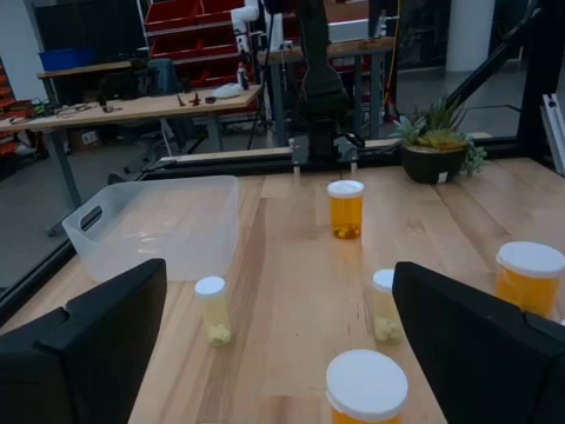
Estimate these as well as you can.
Tell me how much farther the gripper must advance to line up with the round white cap at (x=534, y=259). (Unit: mm) 173 mm
left or right to line up w/ the round white cap at (x=534, y=259)? right
